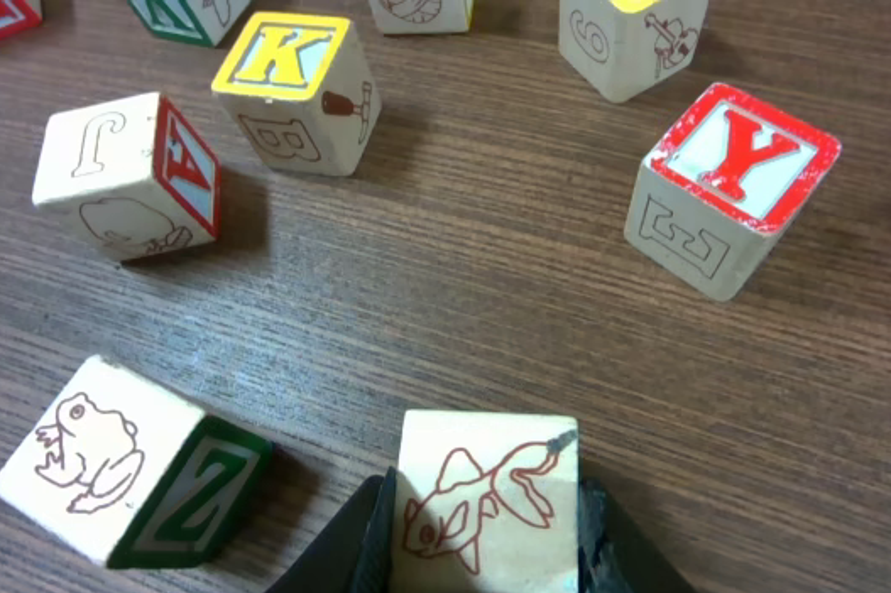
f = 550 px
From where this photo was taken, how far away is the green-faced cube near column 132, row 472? 9.7 cm.
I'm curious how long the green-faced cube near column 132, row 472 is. 4.2 cm.
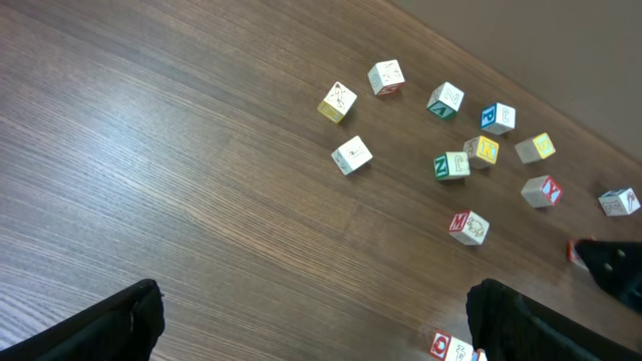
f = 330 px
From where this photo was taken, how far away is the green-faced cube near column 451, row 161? 39.1 cm.
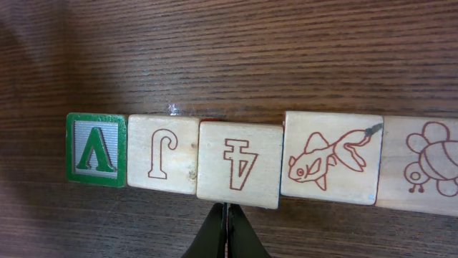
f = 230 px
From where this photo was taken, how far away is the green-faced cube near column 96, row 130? 9.5 cm.
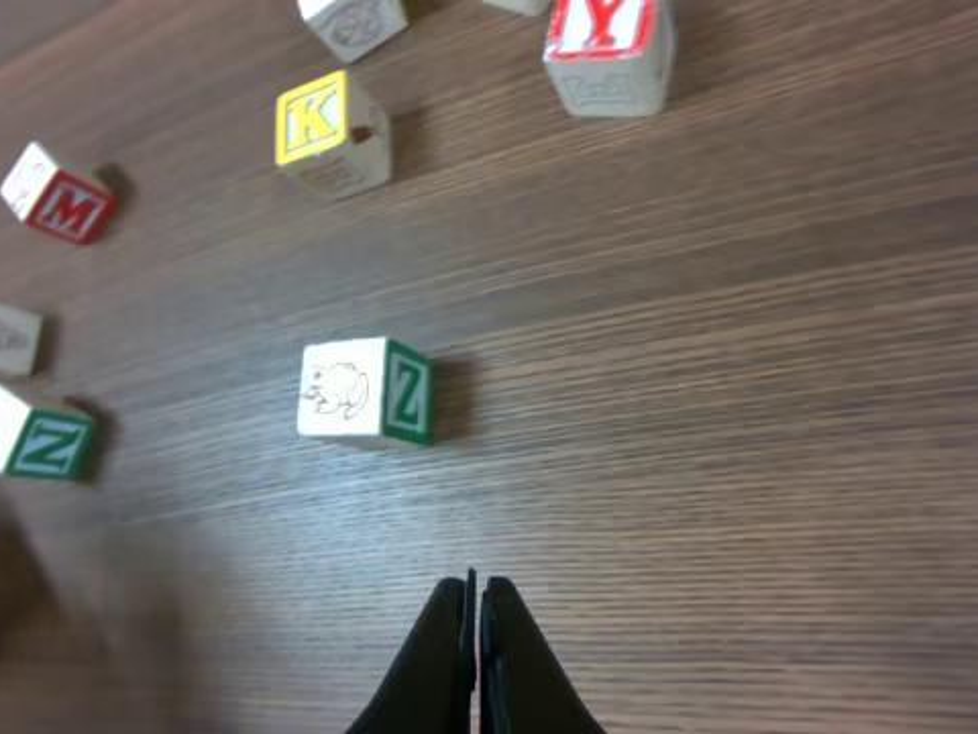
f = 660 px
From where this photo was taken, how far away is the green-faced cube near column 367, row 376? 19.6 cm.
